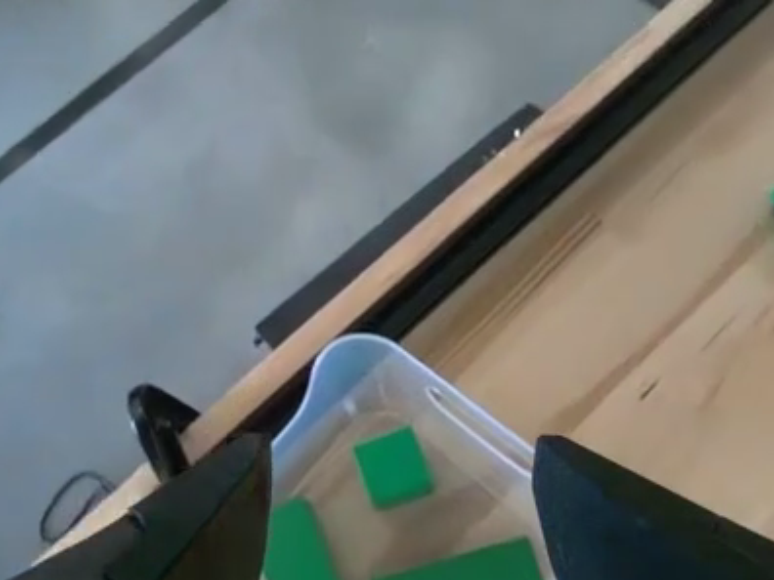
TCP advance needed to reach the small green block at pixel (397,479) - 16.0 cm
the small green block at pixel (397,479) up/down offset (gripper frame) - 9.7 cm down
